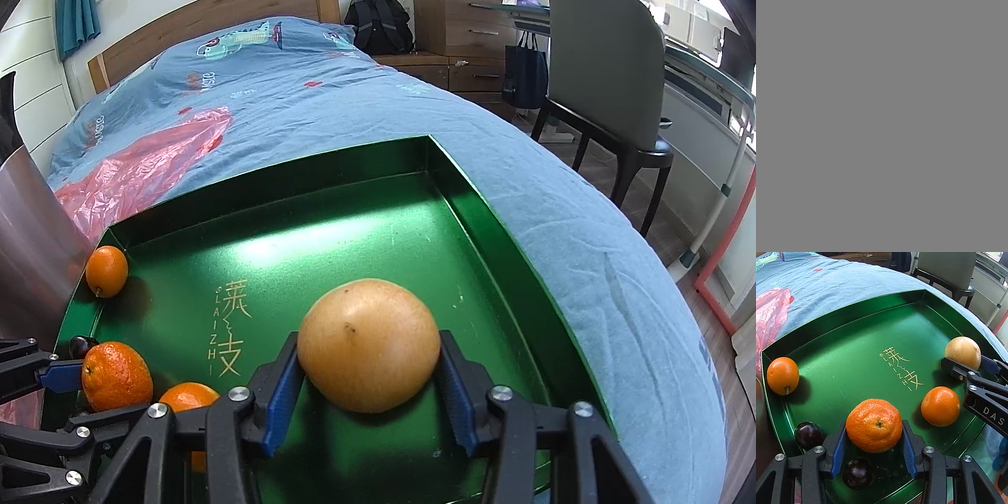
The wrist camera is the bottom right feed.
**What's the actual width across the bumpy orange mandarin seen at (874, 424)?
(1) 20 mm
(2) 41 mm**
2

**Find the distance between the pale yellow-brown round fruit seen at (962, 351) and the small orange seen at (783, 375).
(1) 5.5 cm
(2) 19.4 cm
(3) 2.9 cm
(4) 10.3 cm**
2

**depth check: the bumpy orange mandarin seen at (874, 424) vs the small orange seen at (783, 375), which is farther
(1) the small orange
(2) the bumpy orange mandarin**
1

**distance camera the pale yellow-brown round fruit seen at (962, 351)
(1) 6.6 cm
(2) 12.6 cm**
2

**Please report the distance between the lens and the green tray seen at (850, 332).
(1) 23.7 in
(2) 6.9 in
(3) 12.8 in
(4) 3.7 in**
2

